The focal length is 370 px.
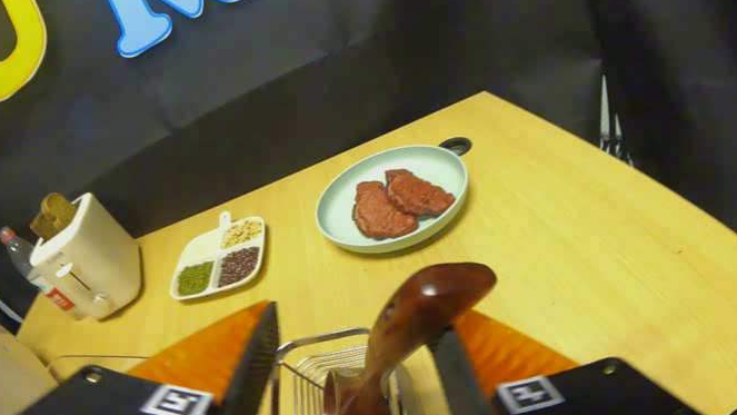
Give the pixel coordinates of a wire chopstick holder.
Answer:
(309, 404)

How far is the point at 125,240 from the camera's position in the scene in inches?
21.50

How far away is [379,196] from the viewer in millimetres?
468

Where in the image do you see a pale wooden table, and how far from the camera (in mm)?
[607,247], 284 mm

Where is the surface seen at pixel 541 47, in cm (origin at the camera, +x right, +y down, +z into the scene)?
(34.6, -33.4, 57.2)

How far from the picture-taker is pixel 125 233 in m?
0.573

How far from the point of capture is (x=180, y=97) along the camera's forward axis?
20.51 inches

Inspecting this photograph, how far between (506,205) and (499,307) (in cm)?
14.4

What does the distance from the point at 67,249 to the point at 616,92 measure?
1.048 m

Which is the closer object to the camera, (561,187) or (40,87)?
(561,187)

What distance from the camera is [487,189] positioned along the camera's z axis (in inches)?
16.53

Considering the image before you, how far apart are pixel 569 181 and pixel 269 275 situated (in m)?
0.387

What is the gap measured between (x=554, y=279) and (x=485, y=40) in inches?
19.51

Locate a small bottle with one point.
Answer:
[16, 252]

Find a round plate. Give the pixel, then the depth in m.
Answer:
[342,218], 0.474 m

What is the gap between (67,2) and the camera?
35.8cm

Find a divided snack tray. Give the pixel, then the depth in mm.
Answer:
[219, 257], 490 mm

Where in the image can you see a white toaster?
[90, 257]

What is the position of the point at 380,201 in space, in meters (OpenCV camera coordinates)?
(0.016, -0.008, 0.455)

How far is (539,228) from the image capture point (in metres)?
0.341

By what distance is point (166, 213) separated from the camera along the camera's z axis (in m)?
0.633

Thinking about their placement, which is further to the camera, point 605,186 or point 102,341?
point 102,341

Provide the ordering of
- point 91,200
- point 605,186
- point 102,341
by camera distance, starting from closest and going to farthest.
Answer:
point 605,186, point 102,341, point 91,200
